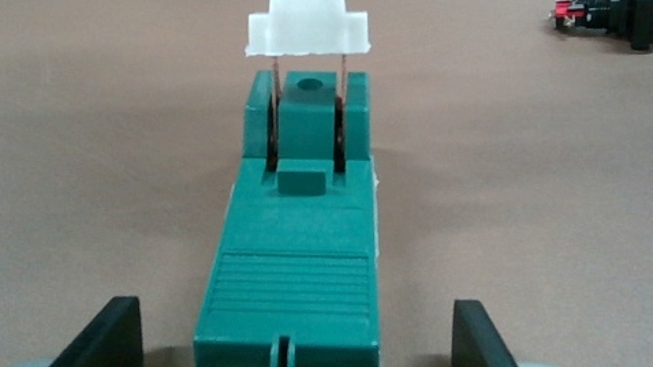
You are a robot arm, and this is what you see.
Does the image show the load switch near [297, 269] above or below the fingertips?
Above.
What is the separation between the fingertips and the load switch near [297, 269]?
38 millimeters.
